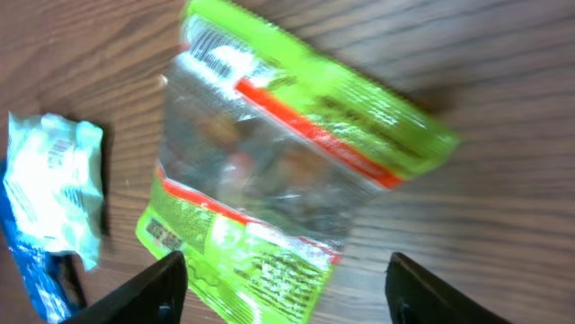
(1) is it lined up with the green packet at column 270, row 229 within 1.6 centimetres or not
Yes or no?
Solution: no
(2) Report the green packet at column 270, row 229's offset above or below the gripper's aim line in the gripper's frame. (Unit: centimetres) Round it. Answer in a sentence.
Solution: For the arm to point straight at the green packet at column 270, row 229, its up/down shift in gripper coordinates is 4 centimetres down.
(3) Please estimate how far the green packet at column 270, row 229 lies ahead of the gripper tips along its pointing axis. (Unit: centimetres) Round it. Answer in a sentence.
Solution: The gripper's remaining advance to be level with the green packet at column 270, row 229 is 7 centimetres.
